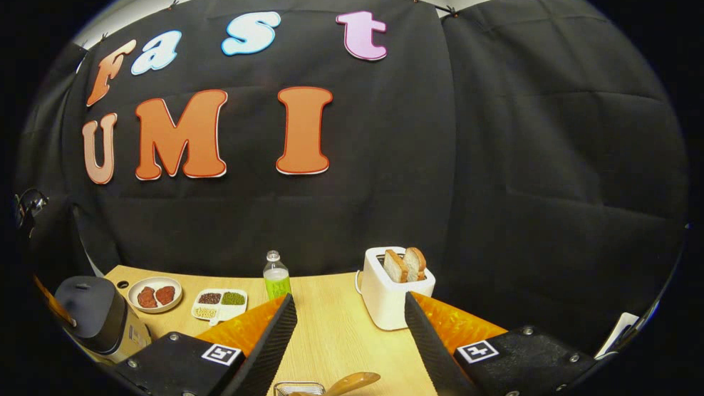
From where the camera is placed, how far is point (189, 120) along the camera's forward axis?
0.52m

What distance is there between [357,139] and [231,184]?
1.313ft

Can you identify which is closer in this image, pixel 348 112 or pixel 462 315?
pixel 462 315

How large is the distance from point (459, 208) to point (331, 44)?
751mm

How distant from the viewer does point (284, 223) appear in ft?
2.17

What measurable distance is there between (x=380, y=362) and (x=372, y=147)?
0.63 m

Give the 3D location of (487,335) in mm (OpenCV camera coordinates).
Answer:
(64, 73, 73)

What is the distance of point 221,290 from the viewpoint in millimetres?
531

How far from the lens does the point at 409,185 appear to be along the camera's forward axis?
720 millimetres

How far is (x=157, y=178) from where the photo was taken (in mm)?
529

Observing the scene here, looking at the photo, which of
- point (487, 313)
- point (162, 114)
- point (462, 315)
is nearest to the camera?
point (462, 315)

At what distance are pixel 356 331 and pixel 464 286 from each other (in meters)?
0.46

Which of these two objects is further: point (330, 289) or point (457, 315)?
point (330, 289)

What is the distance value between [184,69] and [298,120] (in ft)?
1.48

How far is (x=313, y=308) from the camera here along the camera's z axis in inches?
19.99

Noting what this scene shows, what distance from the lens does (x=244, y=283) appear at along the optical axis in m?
0.60

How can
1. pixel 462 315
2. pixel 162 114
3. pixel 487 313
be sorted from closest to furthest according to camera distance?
1. pixel 462 315
2. pixel 162 114
3. pixel 487 313

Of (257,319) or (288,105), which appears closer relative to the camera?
(257,319)

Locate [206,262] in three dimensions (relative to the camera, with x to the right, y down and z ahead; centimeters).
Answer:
(-48.8, 24.9, 63.0)

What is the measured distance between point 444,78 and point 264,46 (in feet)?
2.11

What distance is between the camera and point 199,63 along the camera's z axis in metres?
0.47

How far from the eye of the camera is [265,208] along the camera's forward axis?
2.096 feet

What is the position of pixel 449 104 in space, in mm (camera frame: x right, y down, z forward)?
(359, -388, 719)
